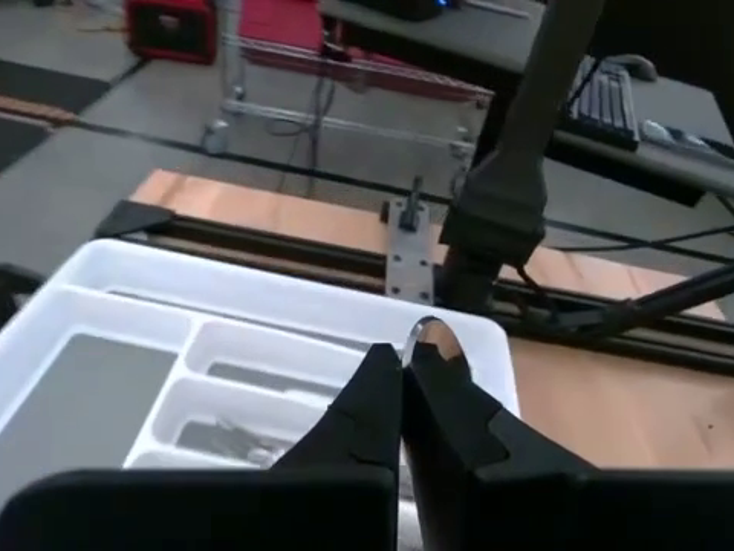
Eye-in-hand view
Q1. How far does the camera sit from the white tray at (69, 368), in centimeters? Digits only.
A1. 38.0

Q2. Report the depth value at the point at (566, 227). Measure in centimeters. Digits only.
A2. 226.6

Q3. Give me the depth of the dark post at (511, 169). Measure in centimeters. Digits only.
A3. 41.9

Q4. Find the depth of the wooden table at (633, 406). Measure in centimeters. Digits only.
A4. 47.5

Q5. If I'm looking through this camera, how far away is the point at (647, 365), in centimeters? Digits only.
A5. 52.3

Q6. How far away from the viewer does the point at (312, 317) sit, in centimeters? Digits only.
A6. 45.0

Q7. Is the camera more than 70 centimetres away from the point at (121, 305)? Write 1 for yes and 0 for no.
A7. 0

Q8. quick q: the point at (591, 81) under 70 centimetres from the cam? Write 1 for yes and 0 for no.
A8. 0

